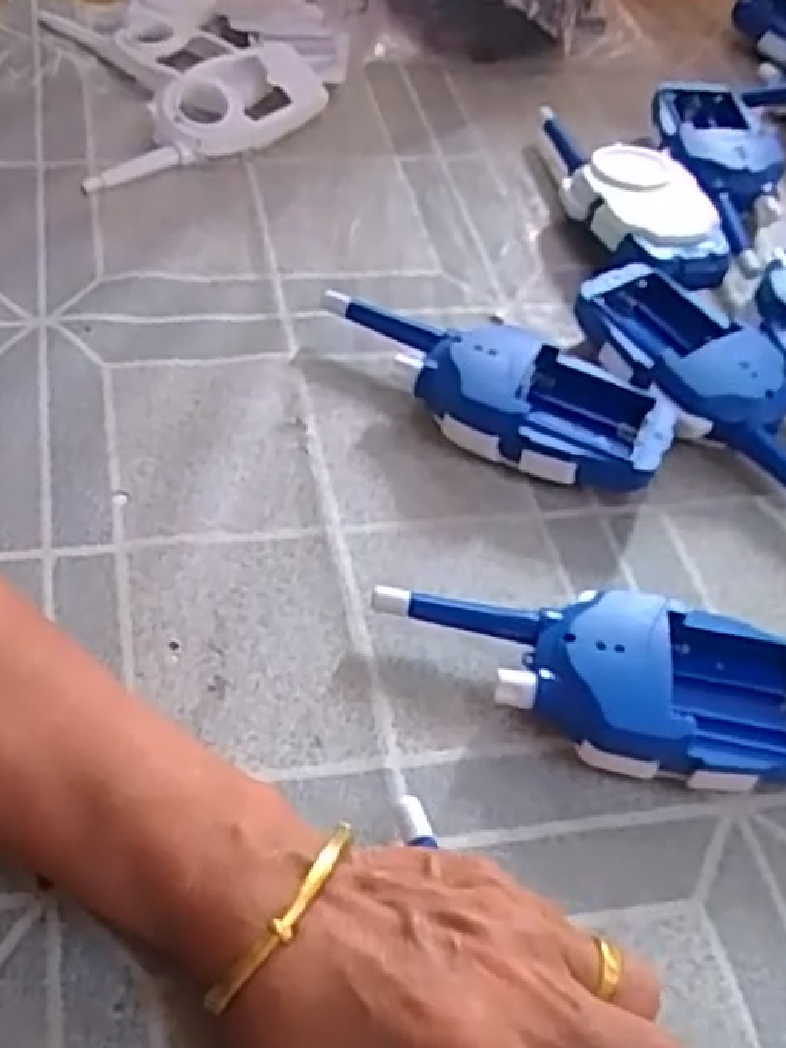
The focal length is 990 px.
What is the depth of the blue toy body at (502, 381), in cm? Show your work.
Opposite edges: (323, 303), (676, 430)
Physical size ~ 17.1 cm
Apparent size = sqrt((676 - 323)**2 + (430 - 303)**2) = 375 px
Distance = focal length * physical size / apparent size = 990 * 17.1 / 375 = 45.1 cm
